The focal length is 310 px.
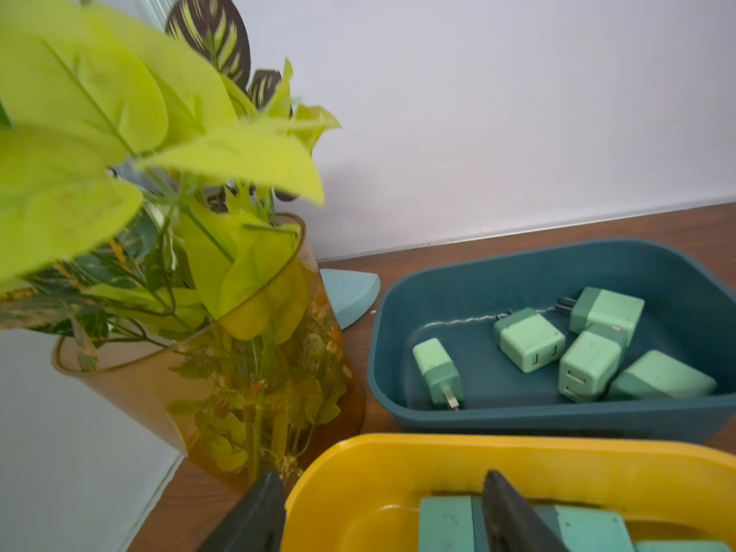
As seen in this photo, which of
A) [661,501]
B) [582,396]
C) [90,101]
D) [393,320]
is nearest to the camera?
[90,101]

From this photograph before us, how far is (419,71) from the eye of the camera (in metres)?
0.41

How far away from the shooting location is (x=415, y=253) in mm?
490

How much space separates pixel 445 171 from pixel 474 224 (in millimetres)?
92

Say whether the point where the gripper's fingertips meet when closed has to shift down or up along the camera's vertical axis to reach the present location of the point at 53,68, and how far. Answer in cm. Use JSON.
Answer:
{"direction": "up", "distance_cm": 12.0}

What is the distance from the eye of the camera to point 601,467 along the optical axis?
0.15m

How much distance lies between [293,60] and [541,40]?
0.31 metres

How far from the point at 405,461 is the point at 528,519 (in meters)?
0.14

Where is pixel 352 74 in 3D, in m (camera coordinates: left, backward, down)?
(0.020, -0.436, -0.251)

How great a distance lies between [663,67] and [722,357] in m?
0.33

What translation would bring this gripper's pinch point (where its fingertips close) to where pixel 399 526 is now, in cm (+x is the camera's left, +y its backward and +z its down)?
(-1.9, -10.8, 10.2)

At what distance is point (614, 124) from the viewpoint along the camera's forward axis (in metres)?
0.39

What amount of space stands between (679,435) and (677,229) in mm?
297

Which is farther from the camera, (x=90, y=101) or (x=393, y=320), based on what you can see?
(x=393, y=320)

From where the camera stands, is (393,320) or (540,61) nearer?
(393,320)

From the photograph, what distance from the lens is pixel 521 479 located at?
17.4 cm

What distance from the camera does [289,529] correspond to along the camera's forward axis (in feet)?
0.51

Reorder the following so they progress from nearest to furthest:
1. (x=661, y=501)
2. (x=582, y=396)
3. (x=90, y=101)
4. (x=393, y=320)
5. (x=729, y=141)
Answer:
(x=90, y=101), (x=661, y=501), (x=582, y=396), (x=393, y=320), (x=729, y=141)

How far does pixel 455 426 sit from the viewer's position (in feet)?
0.63

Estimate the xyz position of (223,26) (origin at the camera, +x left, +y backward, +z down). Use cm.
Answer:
(10.4, -24.3, -16.9)

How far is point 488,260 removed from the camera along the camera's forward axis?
298 mm

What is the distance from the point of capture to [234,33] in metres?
0.25

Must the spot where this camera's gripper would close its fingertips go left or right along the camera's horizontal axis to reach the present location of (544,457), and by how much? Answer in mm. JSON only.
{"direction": "right", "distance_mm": 94}

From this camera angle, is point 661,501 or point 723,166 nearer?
point 661,501

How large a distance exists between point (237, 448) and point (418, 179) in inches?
15.96

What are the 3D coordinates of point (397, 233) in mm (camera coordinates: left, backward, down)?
(-52, -541, -65)

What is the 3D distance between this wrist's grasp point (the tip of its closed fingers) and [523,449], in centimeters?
11.2
